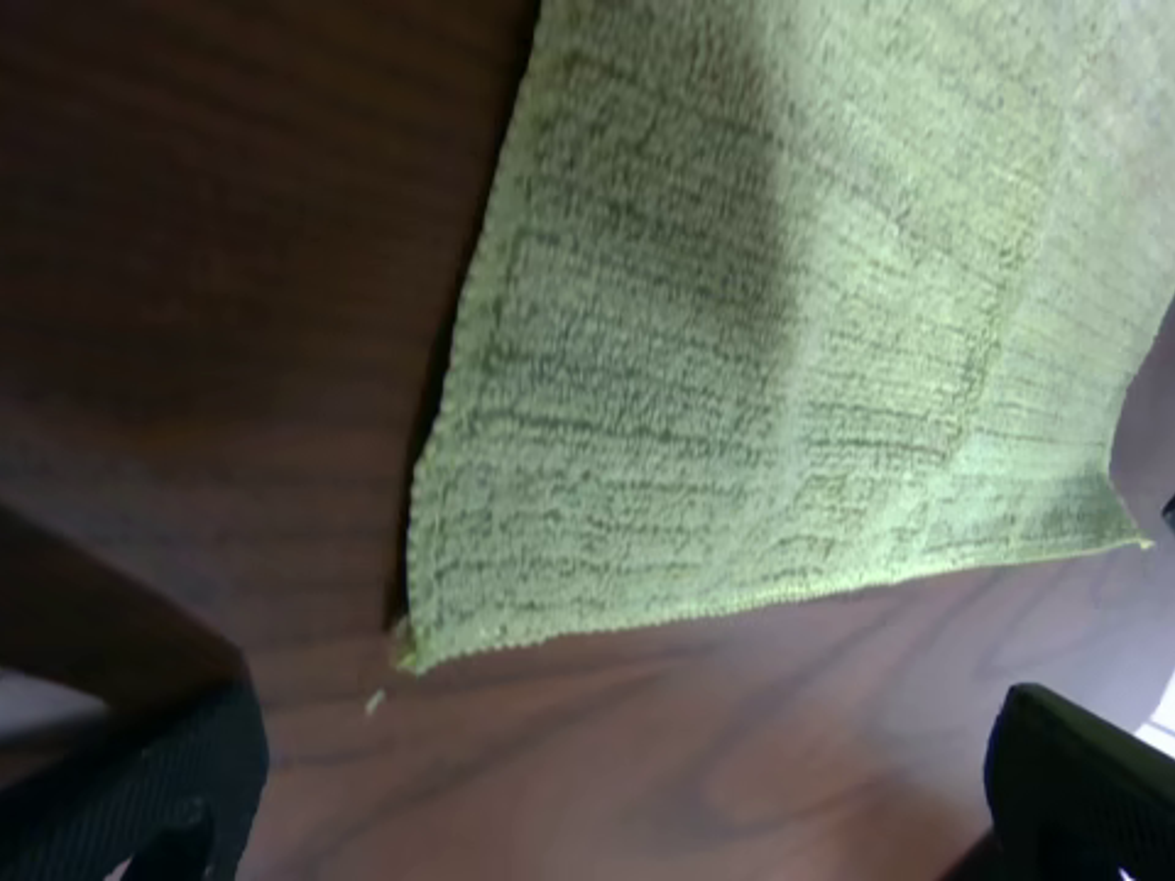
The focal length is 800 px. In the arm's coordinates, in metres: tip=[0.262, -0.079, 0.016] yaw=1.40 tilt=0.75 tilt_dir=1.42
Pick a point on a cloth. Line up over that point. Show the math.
Cloth: at (848, 209)
Spot straight below the gripper: (463, 606)
Offset right in the image ≈ 0.087 m
Offset up in the image ≈ 0.048 m
Image right, in the arm's axes = (cos(yaw), sin(yaw)) = (cos(1.40), sin(1.40)) = (0.170, 0.985)
Image up, in the arm's axes = (-sin(yaw), cos(yaw)) = (-0.985, 0.170)
Move = offset right · image right + offset up · image up = 0.087 · (0.170, 0.985) + 0.048 · (-0.985, 0.170) = (-0.032, 0.094) m
Goal = tip + move = (0.262, -0.079) + (-0.032, 0.094) = (0.230, 0.015) m
Length of the move = √((-0.032)² + 0.094²) = 0.099 m
Already lined up (within 0.02 m)? 0.099 ≥ 0.02, so no
